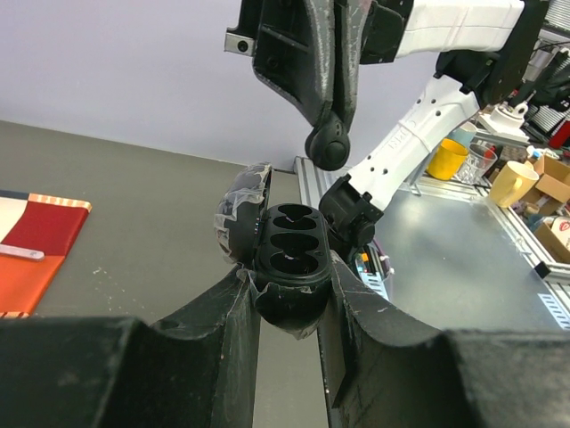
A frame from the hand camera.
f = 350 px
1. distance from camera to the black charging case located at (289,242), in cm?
Depth: 12.7cm.
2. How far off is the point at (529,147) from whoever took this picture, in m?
Estimated at 1.009m.
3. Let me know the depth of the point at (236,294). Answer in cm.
Its depth is about 9.6cm.
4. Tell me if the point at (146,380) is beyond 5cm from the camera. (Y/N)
N
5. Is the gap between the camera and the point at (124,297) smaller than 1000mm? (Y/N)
Y
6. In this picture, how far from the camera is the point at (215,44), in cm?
Estimated at 65.6cm.
